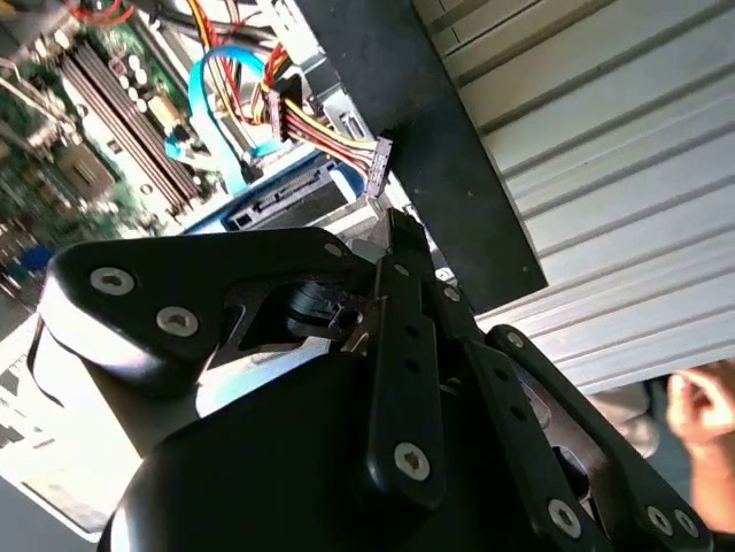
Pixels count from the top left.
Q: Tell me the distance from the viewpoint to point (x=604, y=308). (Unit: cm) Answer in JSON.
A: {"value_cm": 40.8}
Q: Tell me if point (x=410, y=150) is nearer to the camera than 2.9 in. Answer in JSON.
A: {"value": false}
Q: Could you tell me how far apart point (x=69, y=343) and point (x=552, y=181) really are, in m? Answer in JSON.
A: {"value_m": 0.355}
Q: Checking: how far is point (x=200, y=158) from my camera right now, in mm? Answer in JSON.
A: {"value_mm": 308}
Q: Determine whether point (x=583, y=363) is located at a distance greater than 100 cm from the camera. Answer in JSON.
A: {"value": false}
